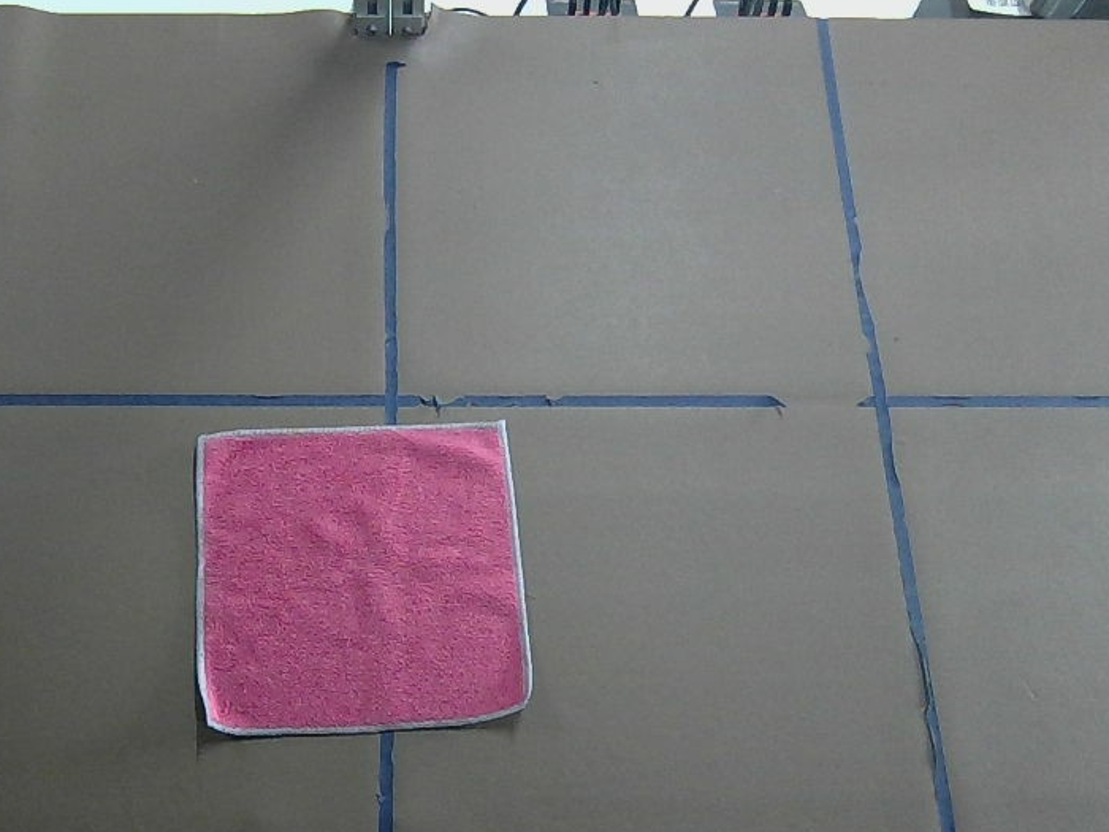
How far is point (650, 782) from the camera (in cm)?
79.2
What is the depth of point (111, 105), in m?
0.997
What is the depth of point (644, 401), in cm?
89.9
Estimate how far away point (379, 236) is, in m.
0.951
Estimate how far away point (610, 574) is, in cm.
84.8
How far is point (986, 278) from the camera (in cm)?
94.0
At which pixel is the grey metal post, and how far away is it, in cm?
(390, 0), 99.1 cm
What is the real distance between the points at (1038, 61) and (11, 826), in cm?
110.3
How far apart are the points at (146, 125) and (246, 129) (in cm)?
8.9
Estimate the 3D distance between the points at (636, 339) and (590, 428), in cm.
9.4
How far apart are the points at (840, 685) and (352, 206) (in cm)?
56.3
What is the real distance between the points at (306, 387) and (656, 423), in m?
0.284
